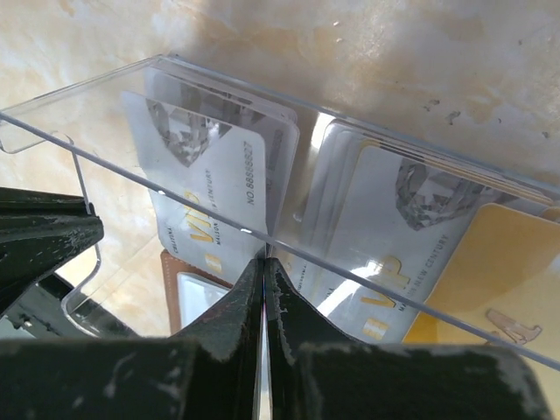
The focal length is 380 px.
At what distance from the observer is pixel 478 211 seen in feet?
0.34

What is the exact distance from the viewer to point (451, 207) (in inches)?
4.33

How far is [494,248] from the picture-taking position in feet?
0.35

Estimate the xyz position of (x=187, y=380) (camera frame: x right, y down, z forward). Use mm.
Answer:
(-8, 14, 32)

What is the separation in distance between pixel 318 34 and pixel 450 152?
0.170 feet

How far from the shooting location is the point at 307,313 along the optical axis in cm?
9.0

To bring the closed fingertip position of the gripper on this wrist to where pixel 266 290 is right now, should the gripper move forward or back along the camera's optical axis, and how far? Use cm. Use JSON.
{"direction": "back", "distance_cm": 4.1}

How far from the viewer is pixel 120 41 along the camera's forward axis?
141 mm

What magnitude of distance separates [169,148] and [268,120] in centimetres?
3.8

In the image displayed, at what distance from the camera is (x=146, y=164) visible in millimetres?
140

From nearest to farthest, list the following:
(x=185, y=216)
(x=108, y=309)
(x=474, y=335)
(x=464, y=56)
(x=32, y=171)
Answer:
(x=464, y=56) < (x=474, y=335) < (x=185, y=216) < (x=32, y=171) < (x=108, y=309)

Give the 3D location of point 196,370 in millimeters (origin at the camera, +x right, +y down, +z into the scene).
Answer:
(-8, 15, 35)

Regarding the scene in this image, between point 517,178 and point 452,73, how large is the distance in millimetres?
35

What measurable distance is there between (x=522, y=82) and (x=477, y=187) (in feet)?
0.09

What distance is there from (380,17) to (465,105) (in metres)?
0.03

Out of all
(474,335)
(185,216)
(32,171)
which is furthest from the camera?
(32,171)

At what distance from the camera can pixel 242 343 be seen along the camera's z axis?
0.233 ft

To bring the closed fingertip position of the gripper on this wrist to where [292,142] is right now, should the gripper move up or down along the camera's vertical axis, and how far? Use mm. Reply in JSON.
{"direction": "up", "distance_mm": 43}

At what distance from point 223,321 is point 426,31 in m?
0.09

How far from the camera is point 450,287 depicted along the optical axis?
0.397ft

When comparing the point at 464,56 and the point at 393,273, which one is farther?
the point at 393,273

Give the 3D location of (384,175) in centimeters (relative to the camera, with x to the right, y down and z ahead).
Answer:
(3.1, -1.0, 11.4)

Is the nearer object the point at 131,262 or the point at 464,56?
the point at 464,56

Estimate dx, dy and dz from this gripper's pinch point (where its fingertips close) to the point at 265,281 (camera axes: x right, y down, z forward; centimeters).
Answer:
(0.1, 0.1, -3.2)

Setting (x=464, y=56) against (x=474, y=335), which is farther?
(x=474, y=335)

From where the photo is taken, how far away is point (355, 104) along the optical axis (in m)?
0.12

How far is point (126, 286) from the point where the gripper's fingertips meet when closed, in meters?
0.15
